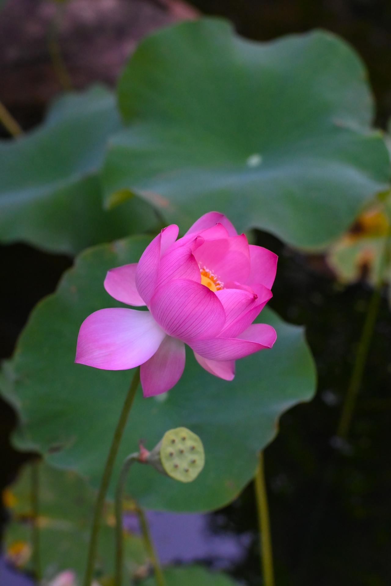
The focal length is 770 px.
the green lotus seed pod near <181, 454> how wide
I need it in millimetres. I'd say 47 millimetres.
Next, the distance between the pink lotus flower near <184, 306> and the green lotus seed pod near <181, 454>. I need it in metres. ~0.132 metres
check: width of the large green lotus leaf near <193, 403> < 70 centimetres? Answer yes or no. yes
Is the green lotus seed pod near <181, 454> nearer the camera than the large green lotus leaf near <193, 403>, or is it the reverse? Pretty sure it's the green lotus seed pod.
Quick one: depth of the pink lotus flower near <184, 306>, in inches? I'd say 24.1 inches.
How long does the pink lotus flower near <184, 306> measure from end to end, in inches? Probably 7.2 inches.
